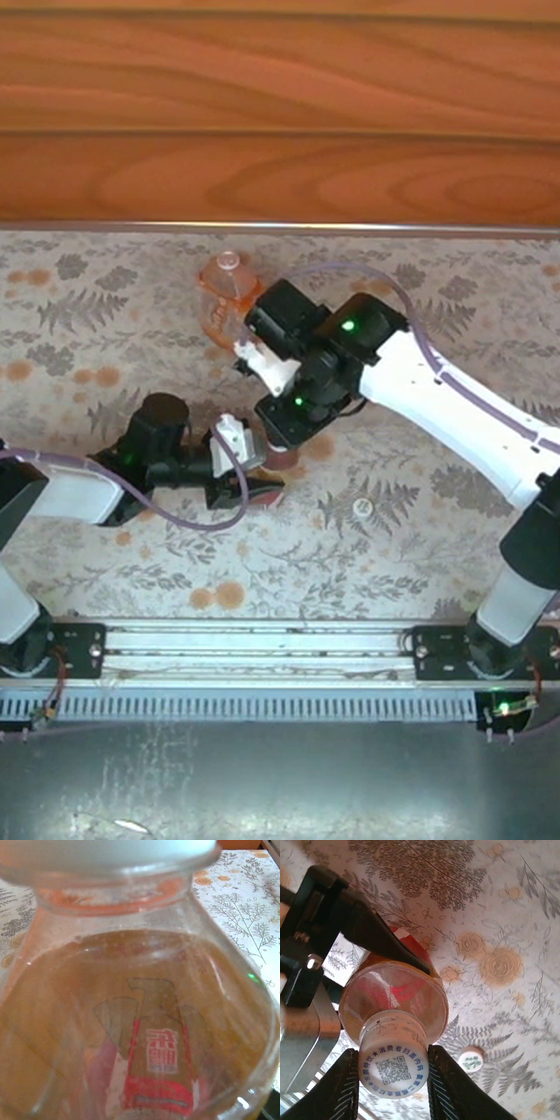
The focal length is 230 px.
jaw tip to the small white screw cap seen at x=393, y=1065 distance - 7 millimetres.
